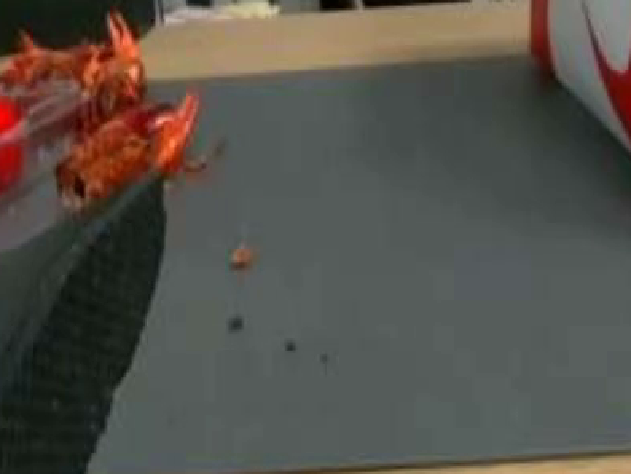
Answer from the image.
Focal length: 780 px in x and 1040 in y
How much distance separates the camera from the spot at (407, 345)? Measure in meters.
around 0.249 meters
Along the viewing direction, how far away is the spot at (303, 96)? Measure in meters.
around 0.524 meters
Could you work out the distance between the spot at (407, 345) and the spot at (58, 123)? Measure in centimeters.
around 25.8 centimeters
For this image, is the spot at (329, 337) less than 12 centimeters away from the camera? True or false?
false
